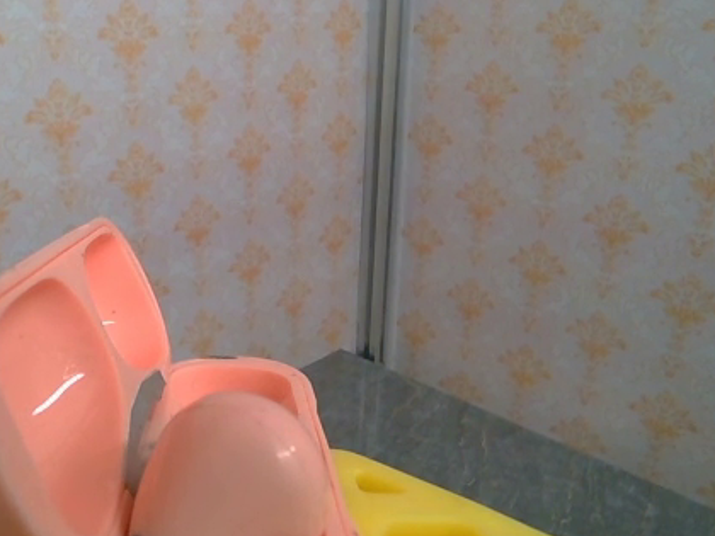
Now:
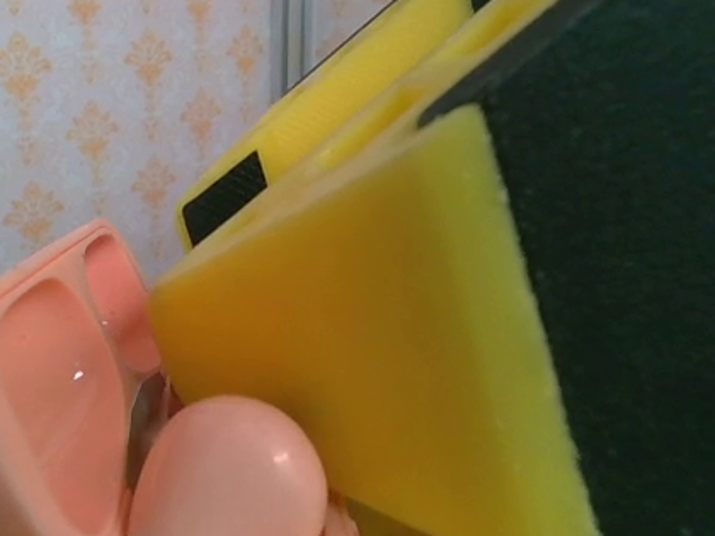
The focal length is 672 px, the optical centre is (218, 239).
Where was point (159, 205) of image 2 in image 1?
[253, 172]
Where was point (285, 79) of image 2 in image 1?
[381, 55]
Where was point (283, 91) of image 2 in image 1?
[379, 67]
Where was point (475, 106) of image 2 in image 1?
moved
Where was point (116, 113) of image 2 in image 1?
[216, 80]
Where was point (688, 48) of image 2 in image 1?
out of view
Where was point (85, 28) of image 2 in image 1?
out of view
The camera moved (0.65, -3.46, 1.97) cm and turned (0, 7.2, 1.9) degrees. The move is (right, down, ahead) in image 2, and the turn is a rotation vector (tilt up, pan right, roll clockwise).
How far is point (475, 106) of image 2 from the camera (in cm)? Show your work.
In image 1: it moved, so can't triangulate
Depth ≈ 4.2 cm
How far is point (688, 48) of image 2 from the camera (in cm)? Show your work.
In image 1: out of view, so can't triangulate
Depth ≈ 3.8 cm
